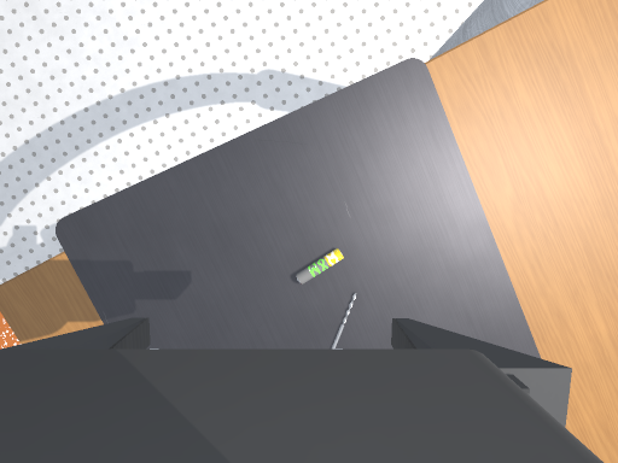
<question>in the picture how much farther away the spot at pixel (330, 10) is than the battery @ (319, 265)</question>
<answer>Roughly 83.9 cm</answer>
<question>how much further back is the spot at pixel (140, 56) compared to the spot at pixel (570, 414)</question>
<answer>Roughly 81.2 cm</answer>
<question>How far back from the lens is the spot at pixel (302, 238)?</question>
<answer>Roughly 29.1 cm</answer>
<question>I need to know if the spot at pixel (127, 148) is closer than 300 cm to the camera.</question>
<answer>Yes</answer>
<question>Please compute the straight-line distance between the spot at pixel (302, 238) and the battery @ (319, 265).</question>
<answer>Roughly 2.9 cm</answer>
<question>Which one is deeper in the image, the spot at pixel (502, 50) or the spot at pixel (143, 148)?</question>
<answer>The spot at pixel (143, 148)</answer>
